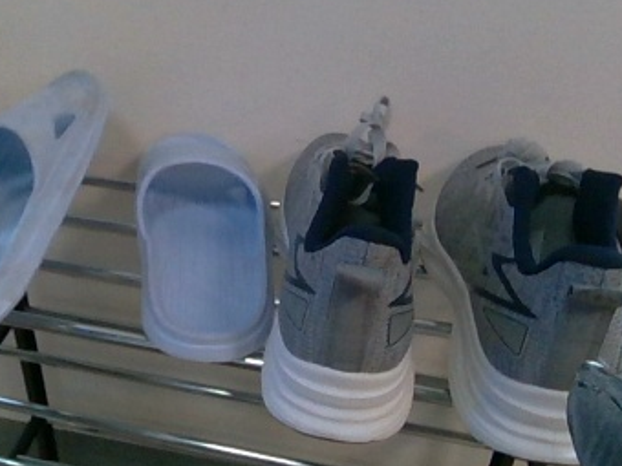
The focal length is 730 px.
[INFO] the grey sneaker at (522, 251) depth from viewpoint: 35.8cm.
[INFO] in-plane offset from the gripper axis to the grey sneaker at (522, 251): 14.6cm right / 12.3cm down.
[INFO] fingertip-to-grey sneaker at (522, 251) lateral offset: 14.6cm right.
